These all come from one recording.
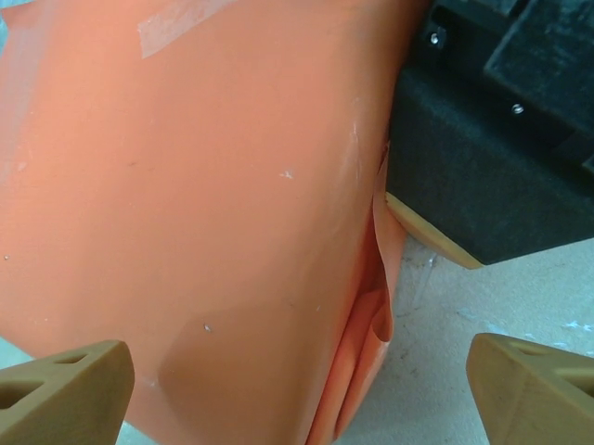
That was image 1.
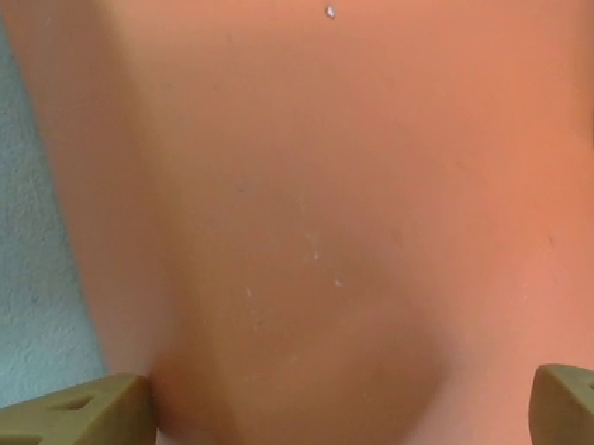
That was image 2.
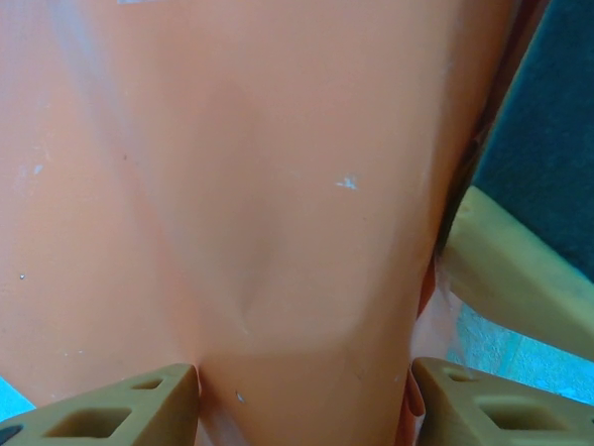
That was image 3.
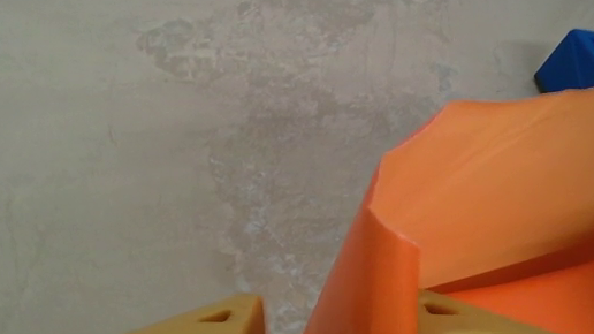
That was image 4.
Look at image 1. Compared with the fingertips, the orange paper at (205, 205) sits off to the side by 1 inch to the left.
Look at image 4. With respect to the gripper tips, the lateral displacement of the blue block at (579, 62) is 10 inches to the right.
